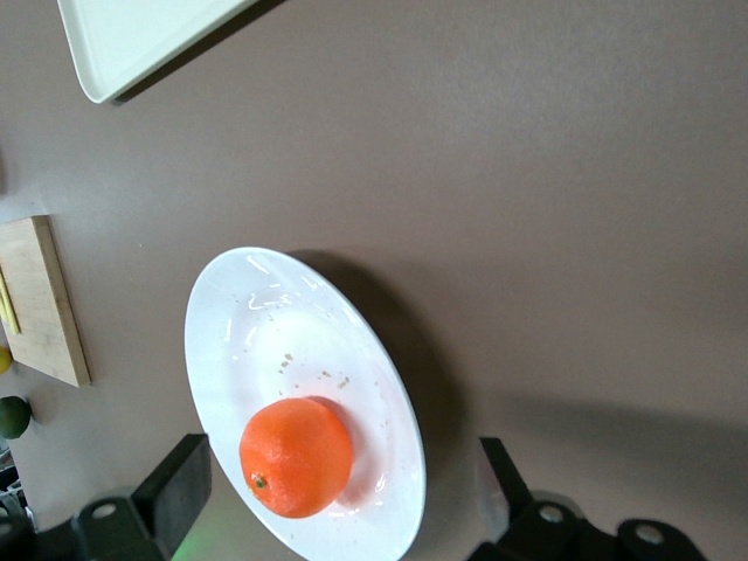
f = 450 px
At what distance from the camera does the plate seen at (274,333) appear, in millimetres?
It's roughly 334mm from the lens.
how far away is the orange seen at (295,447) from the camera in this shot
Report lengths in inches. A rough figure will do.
The camera is 11in from the orange seen at (295,447).
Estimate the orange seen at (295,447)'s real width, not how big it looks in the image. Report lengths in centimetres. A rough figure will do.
7cm wide.
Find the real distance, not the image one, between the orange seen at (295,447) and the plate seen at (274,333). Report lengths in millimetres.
The distance is about 90mm.
